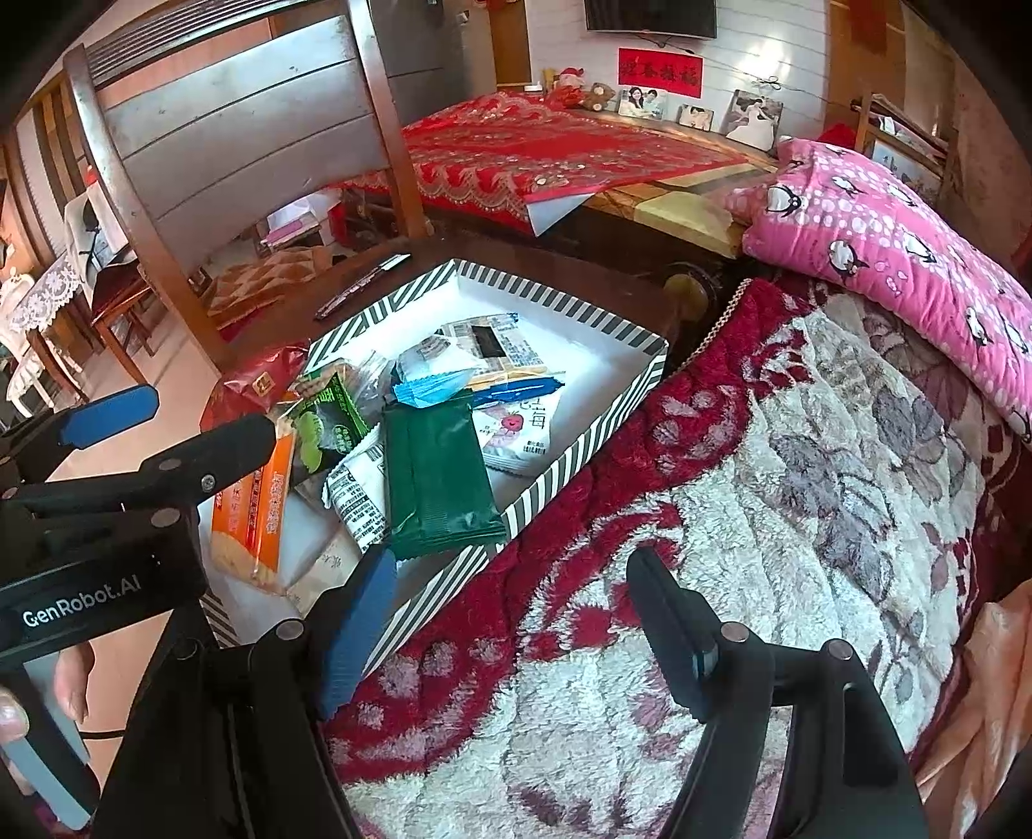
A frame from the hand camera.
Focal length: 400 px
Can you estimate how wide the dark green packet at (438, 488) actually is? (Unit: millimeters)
48mm
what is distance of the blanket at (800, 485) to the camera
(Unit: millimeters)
214mm
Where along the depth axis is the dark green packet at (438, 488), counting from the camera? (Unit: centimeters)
18.4cm
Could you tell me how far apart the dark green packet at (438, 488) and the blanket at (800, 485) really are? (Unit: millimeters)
232mm
